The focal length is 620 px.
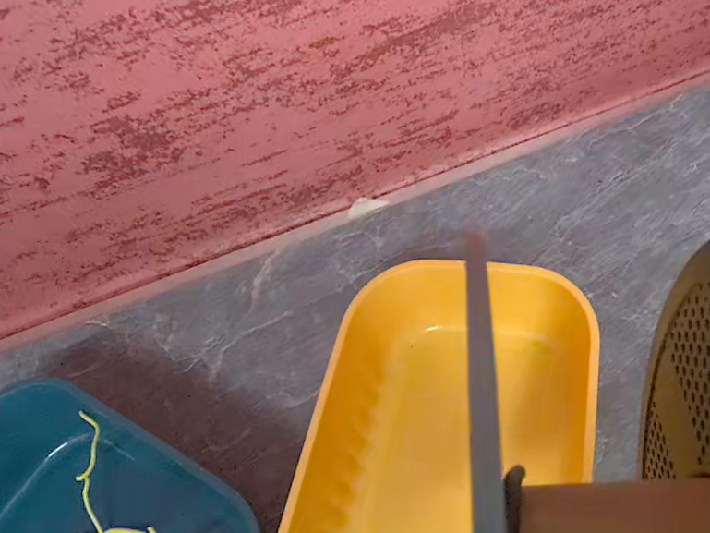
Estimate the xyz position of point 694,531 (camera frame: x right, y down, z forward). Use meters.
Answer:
(0.069, 0.050, 0.114)

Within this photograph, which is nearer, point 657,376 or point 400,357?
point 657,376

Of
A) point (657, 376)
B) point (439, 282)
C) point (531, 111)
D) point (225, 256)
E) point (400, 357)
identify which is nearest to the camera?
point (657, 376)

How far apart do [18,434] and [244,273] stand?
18.1 cm

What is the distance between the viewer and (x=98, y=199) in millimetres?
525

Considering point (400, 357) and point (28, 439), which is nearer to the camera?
point (400, 357)

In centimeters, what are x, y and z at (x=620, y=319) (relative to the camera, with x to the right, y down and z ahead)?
(19.1, 3.5, 41.6)

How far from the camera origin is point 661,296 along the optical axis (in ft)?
1.358

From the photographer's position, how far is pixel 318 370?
1.567ft

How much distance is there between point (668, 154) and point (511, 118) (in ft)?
0.453

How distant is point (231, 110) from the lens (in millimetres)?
482

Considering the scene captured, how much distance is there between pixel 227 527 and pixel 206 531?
16 mm

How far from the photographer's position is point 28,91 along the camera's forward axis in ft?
1.473

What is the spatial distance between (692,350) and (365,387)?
295mm

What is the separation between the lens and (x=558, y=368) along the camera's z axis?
0.406m

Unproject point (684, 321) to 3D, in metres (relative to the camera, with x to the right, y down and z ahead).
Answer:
(0.090, 0.014, 0.155)

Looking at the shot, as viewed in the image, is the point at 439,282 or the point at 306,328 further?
the point at 306,328

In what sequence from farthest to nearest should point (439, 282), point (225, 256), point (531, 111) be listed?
point (225, 256) > point (531, 111) > point (439, 282)

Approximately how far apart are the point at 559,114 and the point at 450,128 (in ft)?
0.338

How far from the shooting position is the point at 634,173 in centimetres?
47.7

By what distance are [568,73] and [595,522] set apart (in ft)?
1.484

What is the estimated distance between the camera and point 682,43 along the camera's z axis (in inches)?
19.71

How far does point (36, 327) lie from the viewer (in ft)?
1.943
